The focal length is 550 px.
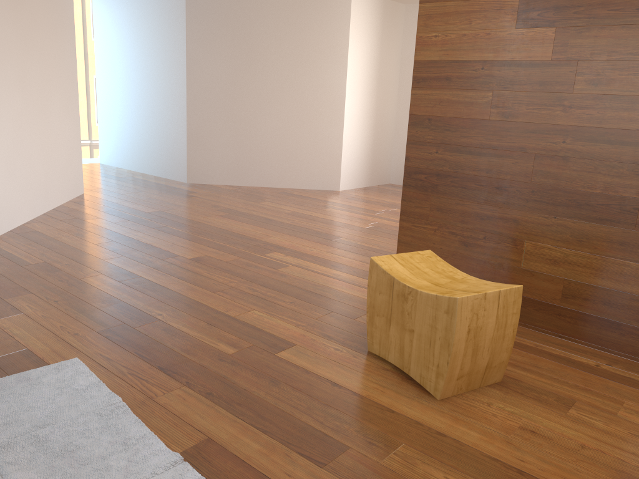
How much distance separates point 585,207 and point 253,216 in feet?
10.2

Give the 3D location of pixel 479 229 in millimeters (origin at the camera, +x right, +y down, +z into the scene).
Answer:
(845, -51, 2923)

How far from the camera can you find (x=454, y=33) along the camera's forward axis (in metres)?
2.84

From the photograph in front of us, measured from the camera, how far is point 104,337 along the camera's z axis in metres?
2.48

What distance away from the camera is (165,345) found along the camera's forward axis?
7.99 ft

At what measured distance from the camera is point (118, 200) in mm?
5449

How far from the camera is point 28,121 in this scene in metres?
4.40

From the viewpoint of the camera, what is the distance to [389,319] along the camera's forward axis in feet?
7.63

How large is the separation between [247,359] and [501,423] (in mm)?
1034

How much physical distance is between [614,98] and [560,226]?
2.02 feet

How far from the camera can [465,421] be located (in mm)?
1972

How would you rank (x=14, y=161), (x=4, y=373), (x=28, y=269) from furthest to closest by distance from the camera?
(x=14, y=161), (x=28, y=269), (x=4, y=373)

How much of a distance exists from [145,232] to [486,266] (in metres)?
2.63

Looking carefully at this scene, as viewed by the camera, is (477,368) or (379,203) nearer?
(477,368)

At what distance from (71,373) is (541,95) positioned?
2.39 meters

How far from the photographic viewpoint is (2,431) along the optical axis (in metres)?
1.76

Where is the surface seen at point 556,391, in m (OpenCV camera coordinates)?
(0.95, 0.61, 2.22)

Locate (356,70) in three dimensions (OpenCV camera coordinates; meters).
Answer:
(0.44, -1.98, 6.49)

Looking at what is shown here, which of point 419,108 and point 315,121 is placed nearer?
point 419,108

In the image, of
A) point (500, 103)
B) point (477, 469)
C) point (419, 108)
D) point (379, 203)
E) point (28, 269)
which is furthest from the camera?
point (379, 203)

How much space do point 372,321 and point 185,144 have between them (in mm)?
4761

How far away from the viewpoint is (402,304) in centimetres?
224

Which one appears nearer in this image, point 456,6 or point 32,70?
point 456,6
